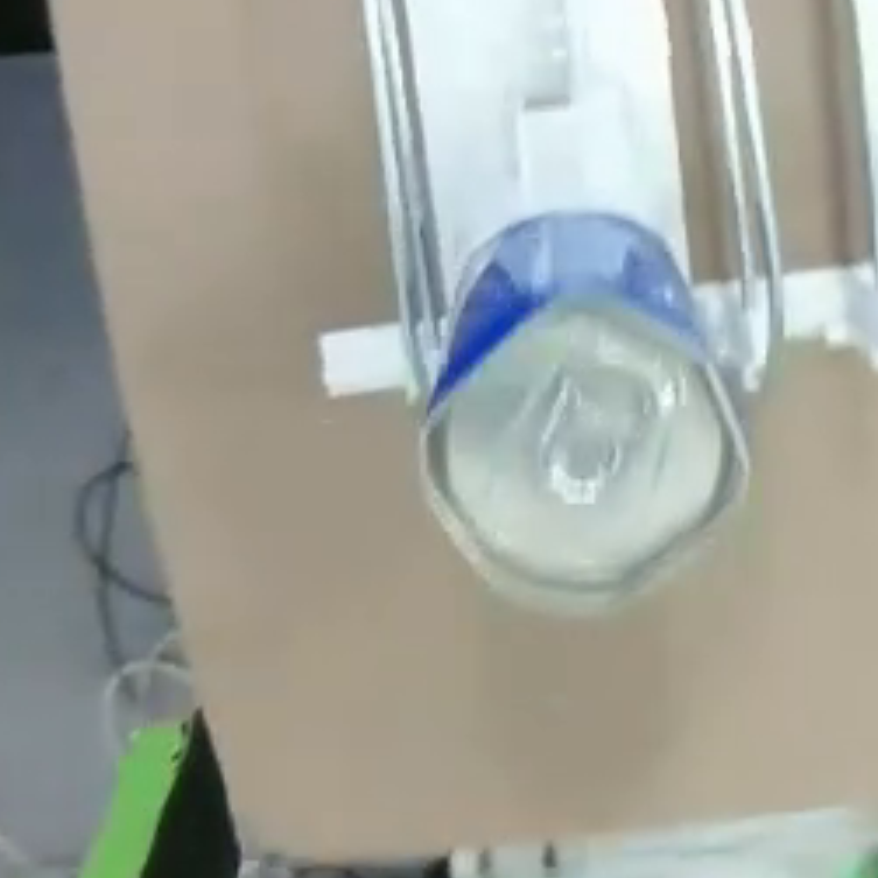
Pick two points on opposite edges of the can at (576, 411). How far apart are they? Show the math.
True size ≈ 5.0 cm
Opposite edges: (422, 471), (713, 358)
Size in the image = sqrt((713 - 422)^2 + (471 - 358)^2) = 312 px
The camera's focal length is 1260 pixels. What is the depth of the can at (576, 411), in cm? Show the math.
Distance = focal length * true size / size in the image = 1260 * 5.0 / 312 = 20.2 cm
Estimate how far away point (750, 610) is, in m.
0.368
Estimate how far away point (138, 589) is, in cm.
135.4
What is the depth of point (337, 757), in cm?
38.2
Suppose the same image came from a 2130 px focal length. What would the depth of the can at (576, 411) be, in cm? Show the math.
Distance = focal length * true size / size in the image = 2130 * 5.0 / 312 = 34.1 cm
